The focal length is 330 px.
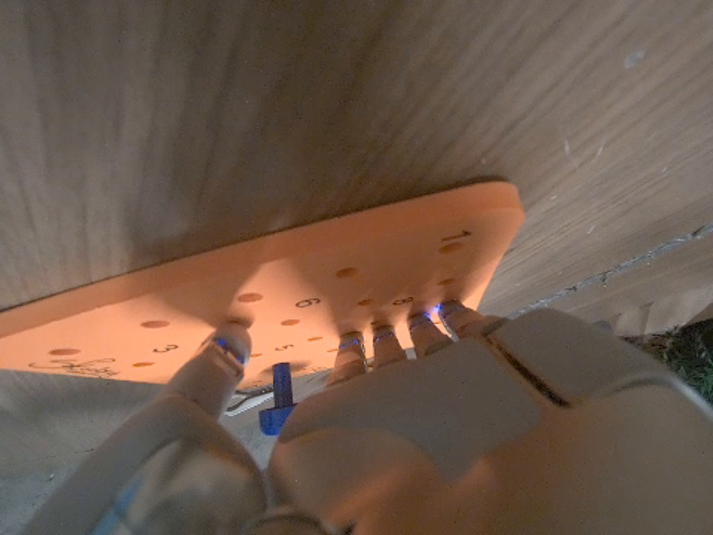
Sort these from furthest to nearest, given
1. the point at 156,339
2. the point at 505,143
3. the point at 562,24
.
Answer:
1. the point at 156,339
2. the point at 505,143
3. the point at 562,24

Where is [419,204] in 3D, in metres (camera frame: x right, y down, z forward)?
(0.017, -0.015, 0.086)

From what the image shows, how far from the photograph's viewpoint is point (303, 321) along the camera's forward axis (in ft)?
0.413

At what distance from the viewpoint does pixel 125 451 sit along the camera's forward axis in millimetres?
64

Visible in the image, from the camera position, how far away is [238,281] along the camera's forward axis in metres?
0.092

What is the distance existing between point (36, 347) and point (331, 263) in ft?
0.318

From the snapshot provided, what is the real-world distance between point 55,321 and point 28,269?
0.049 feet

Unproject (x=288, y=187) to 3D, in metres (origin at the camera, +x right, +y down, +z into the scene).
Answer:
(-0.017, -0.019, 0.086)

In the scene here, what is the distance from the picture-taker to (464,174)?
8.9cm

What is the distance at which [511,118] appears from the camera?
77 millimetres

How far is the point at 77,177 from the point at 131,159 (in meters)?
0.013

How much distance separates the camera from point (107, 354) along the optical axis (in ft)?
0.412

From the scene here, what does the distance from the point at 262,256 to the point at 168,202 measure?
24mm

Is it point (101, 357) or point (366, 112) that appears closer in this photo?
point (366, 112)

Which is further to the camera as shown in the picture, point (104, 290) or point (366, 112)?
point (104, 290)

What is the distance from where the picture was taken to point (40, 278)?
10.0 centimetres

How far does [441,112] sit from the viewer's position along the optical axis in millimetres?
73

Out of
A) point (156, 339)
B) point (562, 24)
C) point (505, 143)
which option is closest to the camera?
point (562, 24)

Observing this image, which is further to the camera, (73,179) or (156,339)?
(156,339)

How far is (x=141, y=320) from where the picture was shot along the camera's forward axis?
4.11 inches

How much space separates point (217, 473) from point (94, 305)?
2.46 inches

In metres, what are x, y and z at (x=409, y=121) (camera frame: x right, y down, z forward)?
(0.012, -0.030, 0.074)
